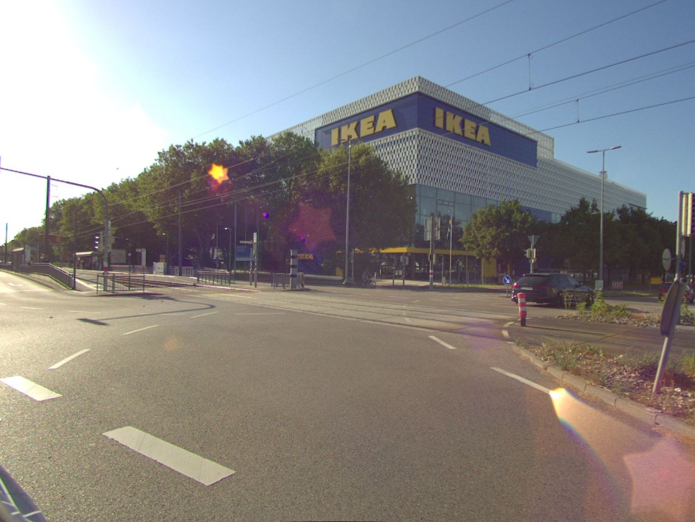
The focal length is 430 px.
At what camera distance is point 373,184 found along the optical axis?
167 feet

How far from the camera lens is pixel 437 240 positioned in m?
36.9

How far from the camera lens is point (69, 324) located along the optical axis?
36.7ft

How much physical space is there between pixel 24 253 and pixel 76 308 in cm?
4093

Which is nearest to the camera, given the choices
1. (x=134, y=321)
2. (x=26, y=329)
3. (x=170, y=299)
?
(x=26, y=329)

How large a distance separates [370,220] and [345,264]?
6.27 metres

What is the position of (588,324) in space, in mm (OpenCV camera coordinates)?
(6393, 1632, 11627)

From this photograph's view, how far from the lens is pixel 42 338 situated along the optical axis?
905 cm

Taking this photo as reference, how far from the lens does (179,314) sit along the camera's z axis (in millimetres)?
13421

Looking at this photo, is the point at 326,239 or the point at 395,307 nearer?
the point at 395,307

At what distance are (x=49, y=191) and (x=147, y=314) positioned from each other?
106 ft

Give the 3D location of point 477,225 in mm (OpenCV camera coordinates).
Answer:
(16676, -4454, 55952)

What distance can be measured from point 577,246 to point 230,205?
192ft

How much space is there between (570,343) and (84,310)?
587 inches

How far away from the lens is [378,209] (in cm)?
4915

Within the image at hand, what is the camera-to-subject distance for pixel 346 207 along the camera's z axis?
5021 cm

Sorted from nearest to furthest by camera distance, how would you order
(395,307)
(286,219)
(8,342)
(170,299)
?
1. (8,342)
2. (395,307)
3. (170,299)
4. (286,219)

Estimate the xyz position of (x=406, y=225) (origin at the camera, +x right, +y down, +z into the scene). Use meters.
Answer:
(7.55, -4.40, 55.24)

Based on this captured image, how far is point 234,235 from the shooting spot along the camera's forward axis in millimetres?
71745

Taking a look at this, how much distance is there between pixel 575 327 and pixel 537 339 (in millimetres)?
2580

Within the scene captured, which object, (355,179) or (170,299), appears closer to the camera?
(170,299)

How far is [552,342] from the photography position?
25.8 ft

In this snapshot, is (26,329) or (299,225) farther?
(299,225)
